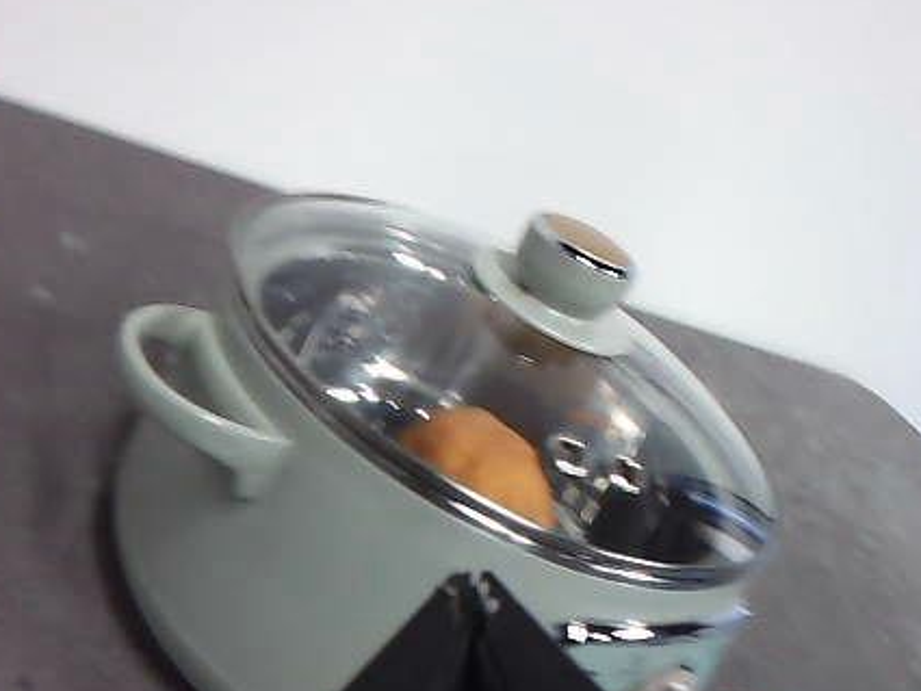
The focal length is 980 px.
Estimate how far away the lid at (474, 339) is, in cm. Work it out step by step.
Actual size ≈ 23.5 cm
Endpoints: (270, 203), (766, 534)
Size in the image = √((766 - 270)² + (534 - 203)²) = 596 px
Distance = focal length · actual size / size in the image = 980 · 23.5 / 596 = 38.6 cm
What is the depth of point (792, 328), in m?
1.142
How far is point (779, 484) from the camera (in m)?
0.809
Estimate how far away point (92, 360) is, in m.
0.507
